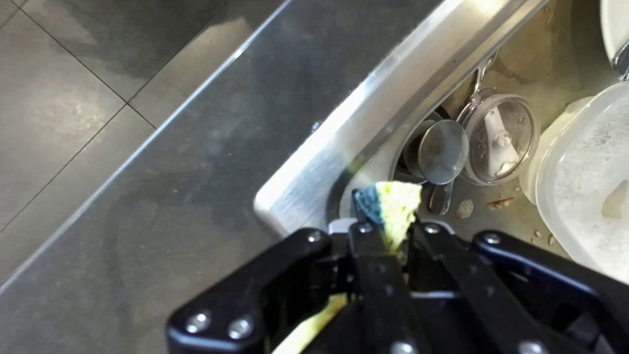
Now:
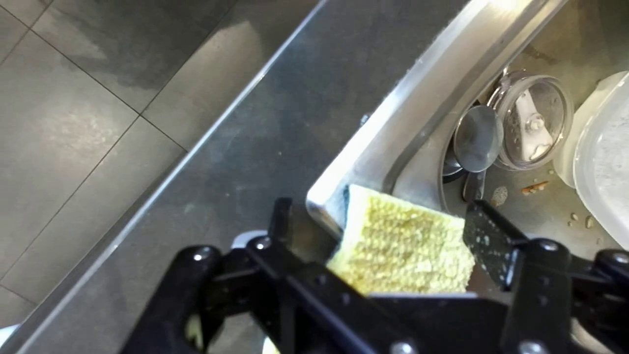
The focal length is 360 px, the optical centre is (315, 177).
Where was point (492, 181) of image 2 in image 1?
[458, 194]
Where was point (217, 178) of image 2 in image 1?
[166, 174]
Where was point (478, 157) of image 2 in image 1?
[444, 170]
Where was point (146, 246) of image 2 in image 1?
[90, 237]
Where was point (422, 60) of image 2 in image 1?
[375, 74]
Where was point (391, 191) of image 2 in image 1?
[338, 200]
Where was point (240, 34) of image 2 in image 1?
[234, 30]
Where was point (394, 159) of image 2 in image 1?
[343, 167]
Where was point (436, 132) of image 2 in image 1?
[386, 144]
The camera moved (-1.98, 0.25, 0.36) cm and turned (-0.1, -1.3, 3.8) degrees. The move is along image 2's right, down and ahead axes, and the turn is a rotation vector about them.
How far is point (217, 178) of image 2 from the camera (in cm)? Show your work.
Same point in image 1: (166, 174)
Lens distortion: small
Corrected for the turn = (166, 174) rotated by (0.1, 1.3, -3.8) degrees = (176, 183)
Disparity in x = 176 - 217 = -41 px
Pixels from centre = 176 - 315 = -139 px
Depth = (focal length × move right - pixels from centre × move ahead) / disparity = (360 × (-1.98) - (-139) × 0.36) / (-41) = (-712.8 - (-50.04)) / (-41) = -662.76 / (-41) = 16.2 cm
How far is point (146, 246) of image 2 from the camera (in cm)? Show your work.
Same point in image 1: (90, 237)
Lens distortion: small
Corrected for the turn = (90, 237) rotated by (0.1, 1.3, -3.8) degrees = (106, 250)
Disparity in x = 106 - 146 = -40 px
Pixels from centre = 106 - 315 = -209 px
Depth = (focal length × move right - pixels from centre × move ahead) / disparity = (360 × (-1.98) - (-209) × 0.36) / (-40) = (-712.8 - (-75.24)) / (-40) = -637.56 / (-40) = 15.9 cm
